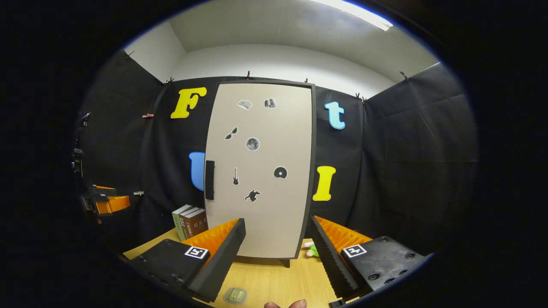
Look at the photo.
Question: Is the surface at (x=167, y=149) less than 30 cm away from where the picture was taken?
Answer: no

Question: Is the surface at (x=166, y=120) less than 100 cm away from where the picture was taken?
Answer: yes

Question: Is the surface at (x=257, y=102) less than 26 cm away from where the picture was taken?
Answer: no

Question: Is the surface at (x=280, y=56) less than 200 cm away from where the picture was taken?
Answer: yes

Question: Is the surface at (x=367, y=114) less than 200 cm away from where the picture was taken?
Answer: yes

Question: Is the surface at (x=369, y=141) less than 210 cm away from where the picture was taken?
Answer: yes

